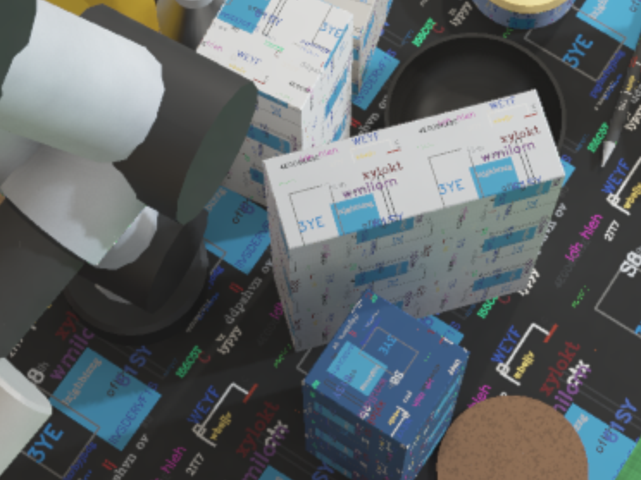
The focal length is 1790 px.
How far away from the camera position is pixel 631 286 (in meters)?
1.253

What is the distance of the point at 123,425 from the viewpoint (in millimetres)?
1223

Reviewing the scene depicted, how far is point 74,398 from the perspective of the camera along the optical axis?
122.9 centimetres

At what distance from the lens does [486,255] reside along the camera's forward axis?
45.22 inches
